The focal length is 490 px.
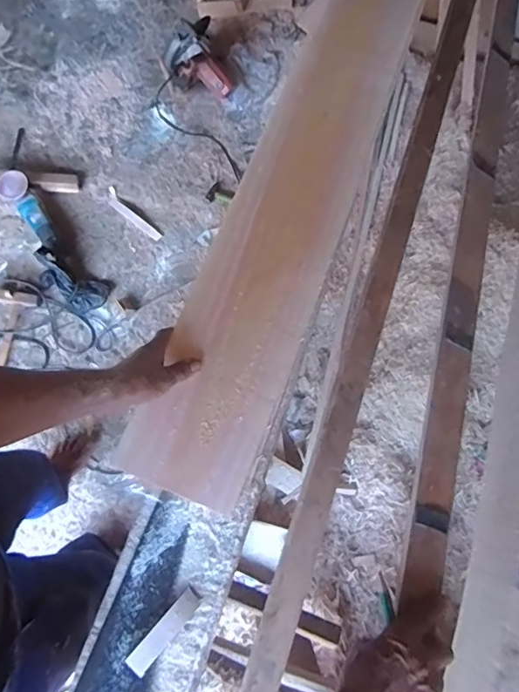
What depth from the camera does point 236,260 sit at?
70.9cm

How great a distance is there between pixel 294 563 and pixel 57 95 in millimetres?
1645

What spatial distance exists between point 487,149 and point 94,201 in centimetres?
114.3

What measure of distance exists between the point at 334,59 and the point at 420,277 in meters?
0.628

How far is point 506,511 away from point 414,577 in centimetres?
19.4

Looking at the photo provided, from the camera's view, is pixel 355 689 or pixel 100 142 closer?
pixel 355 689

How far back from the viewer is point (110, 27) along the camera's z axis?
1.735 meters

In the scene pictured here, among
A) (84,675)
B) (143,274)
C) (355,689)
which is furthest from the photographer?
(143,274)

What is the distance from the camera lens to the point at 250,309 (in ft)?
2.257

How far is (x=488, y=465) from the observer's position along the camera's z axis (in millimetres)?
749

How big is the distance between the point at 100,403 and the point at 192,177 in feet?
3.923

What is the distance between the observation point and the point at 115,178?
156.3cm

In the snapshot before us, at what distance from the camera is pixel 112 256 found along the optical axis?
148.4 centimetres

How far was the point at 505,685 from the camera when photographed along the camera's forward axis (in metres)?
0.573

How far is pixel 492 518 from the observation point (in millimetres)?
689

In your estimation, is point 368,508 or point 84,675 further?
point 368,508

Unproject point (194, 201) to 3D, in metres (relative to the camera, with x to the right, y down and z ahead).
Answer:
(-0.204, -0.454, 1.544)

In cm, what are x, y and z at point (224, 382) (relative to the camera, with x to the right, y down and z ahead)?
(-4.7, 4.8, 65.7)

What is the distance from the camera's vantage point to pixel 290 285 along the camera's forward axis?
2.284 ft

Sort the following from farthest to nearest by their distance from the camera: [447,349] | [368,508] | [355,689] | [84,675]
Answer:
[368,508], [447,349], [84,675], [355,689]

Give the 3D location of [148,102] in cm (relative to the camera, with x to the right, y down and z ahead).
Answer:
(-37.0, -81.4, 163.2)

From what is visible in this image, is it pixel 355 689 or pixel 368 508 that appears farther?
pixel 368 508

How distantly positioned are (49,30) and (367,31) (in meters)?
1.387
